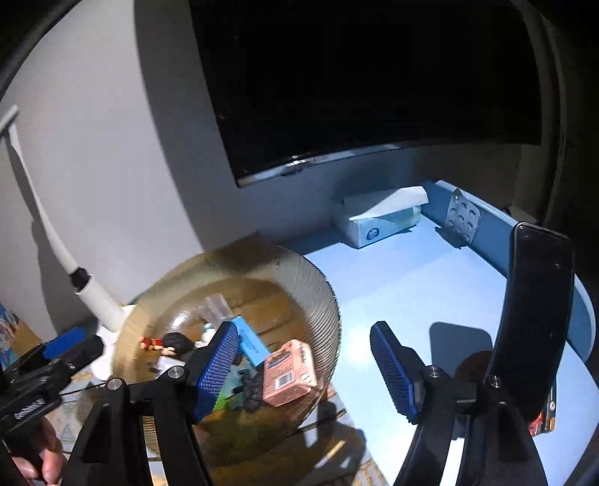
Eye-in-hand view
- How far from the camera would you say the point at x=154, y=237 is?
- 31.8cm
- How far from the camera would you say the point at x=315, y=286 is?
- 24.4cm
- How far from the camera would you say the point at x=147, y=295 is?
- 26.4cm
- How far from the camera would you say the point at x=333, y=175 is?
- 36.6cm
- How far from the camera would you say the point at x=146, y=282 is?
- 35.4cm
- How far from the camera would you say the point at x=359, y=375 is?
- 21.4cm
